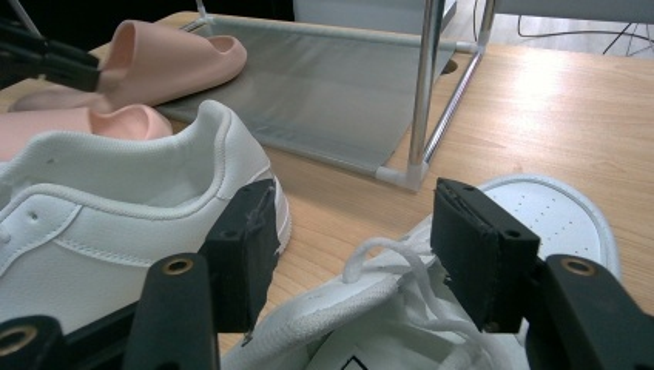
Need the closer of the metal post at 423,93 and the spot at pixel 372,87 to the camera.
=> the metal post at 423,93
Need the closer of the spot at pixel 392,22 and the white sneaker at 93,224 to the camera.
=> the white sneaker at 93,224
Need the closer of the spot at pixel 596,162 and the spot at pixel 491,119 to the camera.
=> the spot at pixel 596,162
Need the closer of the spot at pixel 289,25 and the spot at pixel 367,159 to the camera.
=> the spot at pixel 367,159
